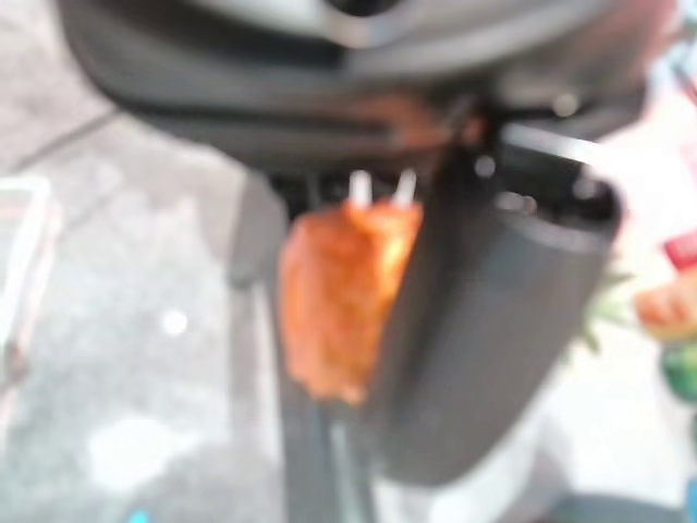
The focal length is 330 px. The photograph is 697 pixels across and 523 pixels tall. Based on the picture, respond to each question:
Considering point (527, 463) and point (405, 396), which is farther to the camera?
point (527, 463)

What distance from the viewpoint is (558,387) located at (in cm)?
29.8

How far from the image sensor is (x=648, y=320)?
32.5cm

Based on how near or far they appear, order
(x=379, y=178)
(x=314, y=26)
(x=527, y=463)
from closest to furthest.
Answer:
(x=314, y=26) < (x=379, y=178) < (x=527, y=463)

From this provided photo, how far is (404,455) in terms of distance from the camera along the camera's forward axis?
0.083 metres

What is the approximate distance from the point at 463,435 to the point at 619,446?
1.095 feet

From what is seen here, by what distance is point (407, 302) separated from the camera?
2.66 inches

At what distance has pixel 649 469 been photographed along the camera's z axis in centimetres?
30.6

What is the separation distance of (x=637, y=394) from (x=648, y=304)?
0.298 ft

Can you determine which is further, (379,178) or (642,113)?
(379,178)

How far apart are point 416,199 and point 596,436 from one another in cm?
30.3

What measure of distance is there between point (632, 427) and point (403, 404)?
0.367m

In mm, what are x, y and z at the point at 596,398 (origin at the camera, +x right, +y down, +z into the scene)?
(218, 116, 309)

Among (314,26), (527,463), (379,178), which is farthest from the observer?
(527,463)

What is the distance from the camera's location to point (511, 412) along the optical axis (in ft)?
0.219

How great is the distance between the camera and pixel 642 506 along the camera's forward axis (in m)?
0.282

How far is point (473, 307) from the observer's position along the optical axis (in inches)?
2.16

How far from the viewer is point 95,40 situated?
39mm

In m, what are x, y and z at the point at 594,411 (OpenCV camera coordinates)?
(0.211, 0.126, 0.303)

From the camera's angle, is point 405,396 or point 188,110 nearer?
point 188,110

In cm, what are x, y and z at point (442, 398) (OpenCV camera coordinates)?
(1.6, 2.6, 6.8)

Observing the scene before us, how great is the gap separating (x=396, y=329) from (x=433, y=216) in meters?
0.026

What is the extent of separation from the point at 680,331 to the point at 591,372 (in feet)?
0.283
